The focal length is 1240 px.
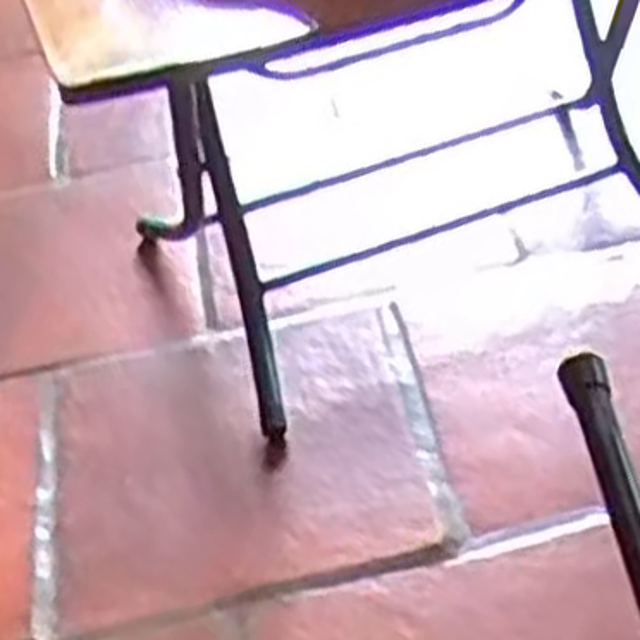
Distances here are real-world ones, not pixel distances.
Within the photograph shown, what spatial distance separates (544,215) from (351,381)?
30.8 centimetres

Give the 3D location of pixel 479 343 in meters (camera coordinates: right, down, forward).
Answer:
(0.157, 0.023, 1.221)

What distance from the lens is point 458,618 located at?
98.4 cm

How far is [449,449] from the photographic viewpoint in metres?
1.109

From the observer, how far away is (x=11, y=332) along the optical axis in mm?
1339

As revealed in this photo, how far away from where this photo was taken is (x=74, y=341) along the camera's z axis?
132.3 centimetres

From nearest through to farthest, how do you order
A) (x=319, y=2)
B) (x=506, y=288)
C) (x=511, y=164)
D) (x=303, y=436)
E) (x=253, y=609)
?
(x=319, y=2) → (x=253, y=609) → (x=303, y=436) → (x=506, y=288) → (x=511, y=164)

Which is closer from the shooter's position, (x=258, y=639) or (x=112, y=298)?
(x=258, y=639)

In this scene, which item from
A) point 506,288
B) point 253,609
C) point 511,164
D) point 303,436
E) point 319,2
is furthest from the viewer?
point 511,164

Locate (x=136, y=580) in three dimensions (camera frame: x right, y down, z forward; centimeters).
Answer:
(-15.4, 22.1, 106.9)

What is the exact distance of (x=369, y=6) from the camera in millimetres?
909

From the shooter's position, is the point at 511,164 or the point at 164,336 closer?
the point at 164,336

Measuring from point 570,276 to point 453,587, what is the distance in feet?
1.295

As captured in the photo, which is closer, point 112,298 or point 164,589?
point 164,589

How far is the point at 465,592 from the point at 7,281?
65.8 centimetres

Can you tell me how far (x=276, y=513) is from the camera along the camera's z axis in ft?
3.567

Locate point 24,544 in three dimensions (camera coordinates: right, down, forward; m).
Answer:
(-0.256, 0.197, 1.116)

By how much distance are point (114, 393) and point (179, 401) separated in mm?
74

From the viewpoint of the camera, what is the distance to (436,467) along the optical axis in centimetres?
109.7

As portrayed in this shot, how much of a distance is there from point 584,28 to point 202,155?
0.415 metres

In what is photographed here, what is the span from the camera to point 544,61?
4.524 ft

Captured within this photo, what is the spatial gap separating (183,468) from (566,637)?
389 millimetres

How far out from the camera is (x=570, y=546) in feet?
3.301
